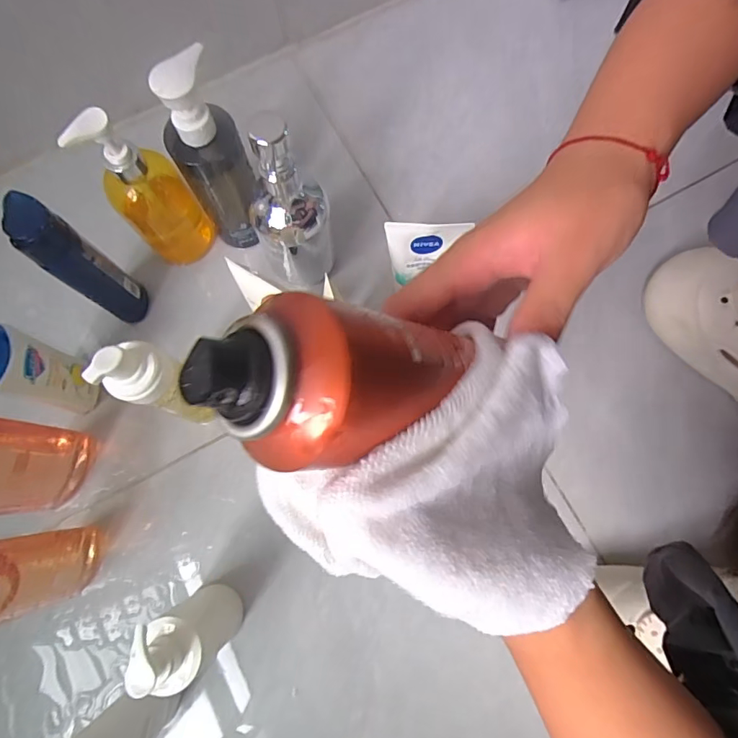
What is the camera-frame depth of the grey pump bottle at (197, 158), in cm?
43.9
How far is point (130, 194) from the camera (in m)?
0.42
